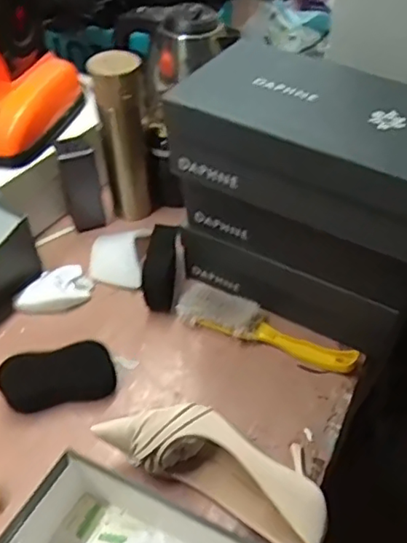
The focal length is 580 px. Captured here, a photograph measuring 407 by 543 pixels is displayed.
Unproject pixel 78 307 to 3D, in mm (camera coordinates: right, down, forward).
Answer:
(-163, 48, 772)

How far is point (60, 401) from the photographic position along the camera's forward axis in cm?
66.8

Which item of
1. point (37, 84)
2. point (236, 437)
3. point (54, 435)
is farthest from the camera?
point (37, 84)

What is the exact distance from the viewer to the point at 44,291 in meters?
0.766

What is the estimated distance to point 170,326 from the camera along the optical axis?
74.4 centimetres

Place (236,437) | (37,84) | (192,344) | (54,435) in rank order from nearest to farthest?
(236,437), (54,435), (192,344), (37,84)

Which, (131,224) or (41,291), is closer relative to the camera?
(41,291)

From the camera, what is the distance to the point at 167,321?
0.750 metres

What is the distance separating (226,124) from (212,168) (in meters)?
0.066

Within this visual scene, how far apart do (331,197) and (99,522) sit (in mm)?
390

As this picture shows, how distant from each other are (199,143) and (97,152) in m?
0.284

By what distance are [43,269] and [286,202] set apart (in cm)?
39.3

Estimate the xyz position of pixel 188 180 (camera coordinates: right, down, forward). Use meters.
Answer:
(-0.017, -0.103, 0.660)

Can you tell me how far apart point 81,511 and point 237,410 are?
19.7cm

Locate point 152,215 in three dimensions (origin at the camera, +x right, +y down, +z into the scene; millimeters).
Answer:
(-76, -84, 884)

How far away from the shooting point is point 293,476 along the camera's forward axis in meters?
0.540

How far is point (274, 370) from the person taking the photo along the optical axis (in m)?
0.696

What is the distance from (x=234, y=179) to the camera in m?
0.608

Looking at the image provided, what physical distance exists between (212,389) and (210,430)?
0.120 meters

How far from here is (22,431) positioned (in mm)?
642

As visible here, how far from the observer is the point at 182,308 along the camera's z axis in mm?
740

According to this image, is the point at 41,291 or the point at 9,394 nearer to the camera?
the point at 9,394

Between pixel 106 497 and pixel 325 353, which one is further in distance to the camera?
pixel 325 353
